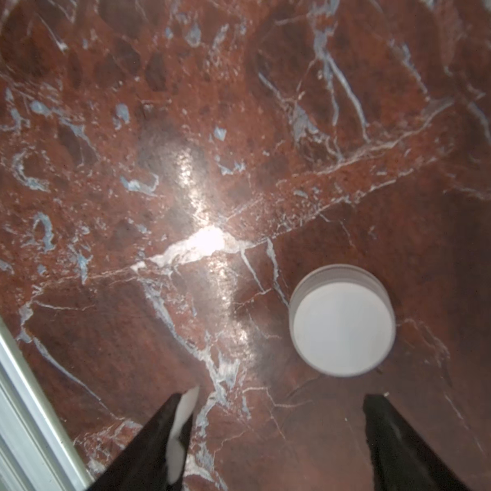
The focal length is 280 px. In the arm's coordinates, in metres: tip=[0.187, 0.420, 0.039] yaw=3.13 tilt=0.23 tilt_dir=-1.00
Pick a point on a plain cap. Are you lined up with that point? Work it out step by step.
Plain cap: pixel (343, 321)
Spot straight below the gripper: (285, 351)
Offset right in the picture ≈ 0.023 m
Offset up in the picture ≈ 0.021 m
Picture right, in the arm's axes = (cos(yaw), sin(yaw)) = (cos(3.13), sin(3.13)) = (-1.000, 0.012)
Picture up, in the arm's axes = (-sin(yaw), cos(yaw)) = (-0.012, -1.000)
Move = offset right × picture right + offset up × picture up = 0.023 × (-1.000, 0.012) + 0.021 × (-0.012, -1.000) = (-0.023, -0.021) m
New position = tip + move = (0.187, 0.420) + (-0.023, -0.021) = (0.164, 0.399) m
Length of the move = √((-0.023)² + (-0.021)²) = 0.031 m
Lined up (within 0.02 m)? 0.031 ≥ 0.02, so no
